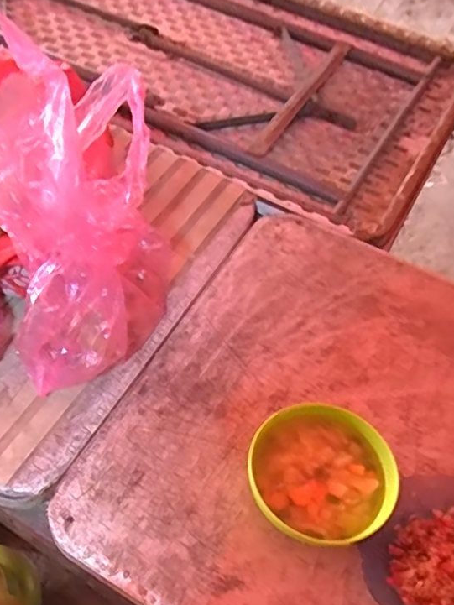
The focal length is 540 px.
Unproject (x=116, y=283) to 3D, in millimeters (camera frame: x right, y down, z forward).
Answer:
(-122, -18, 587)

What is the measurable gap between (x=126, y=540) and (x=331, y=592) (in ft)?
0.739

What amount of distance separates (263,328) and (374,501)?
0.900ft

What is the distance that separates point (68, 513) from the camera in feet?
1.810

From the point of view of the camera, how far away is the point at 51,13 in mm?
1208

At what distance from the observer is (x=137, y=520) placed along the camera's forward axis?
22.03 inches

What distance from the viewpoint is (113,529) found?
21.62 inches

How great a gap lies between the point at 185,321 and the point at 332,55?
692 mm

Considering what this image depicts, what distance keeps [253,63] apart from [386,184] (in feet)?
1.253

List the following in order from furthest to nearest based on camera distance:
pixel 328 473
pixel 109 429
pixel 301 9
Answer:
pixel 301 9 → pixel 109 429 → pixel 328 473

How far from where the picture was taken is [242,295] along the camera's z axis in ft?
2.511

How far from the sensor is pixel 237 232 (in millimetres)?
836

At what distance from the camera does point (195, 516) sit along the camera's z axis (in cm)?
56.9

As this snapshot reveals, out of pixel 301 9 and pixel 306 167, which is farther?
pixel 301 9

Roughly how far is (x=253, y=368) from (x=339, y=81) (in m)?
0.709

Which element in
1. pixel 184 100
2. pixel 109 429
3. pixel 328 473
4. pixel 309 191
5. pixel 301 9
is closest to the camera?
pixel 328 473

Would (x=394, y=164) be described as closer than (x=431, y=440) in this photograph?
No

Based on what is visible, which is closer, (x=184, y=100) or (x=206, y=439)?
(x=206, y=439)

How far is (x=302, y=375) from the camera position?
70.9 cm

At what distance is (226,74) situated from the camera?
1156 millimetres

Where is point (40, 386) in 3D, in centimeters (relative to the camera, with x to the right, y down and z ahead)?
(-22.8, 10.3, 62.9)

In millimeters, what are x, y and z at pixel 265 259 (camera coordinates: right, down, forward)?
(51, -55, 807)

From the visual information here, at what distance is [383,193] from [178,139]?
0.373 meters
